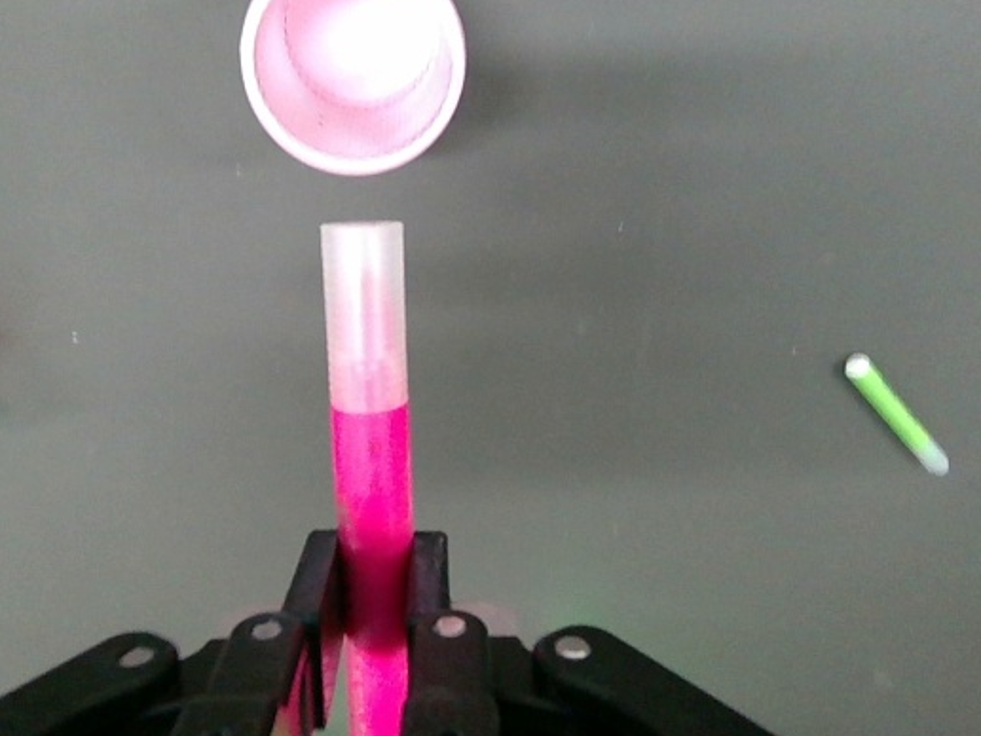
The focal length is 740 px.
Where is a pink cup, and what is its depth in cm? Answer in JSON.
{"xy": [353, 44], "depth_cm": 38.0}
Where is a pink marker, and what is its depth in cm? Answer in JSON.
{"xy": [363, 253], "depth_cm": 13.9}
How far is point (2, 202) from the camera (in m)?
0.419
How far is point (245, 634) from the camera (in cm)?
11.7
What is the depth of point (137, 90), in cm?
39.2
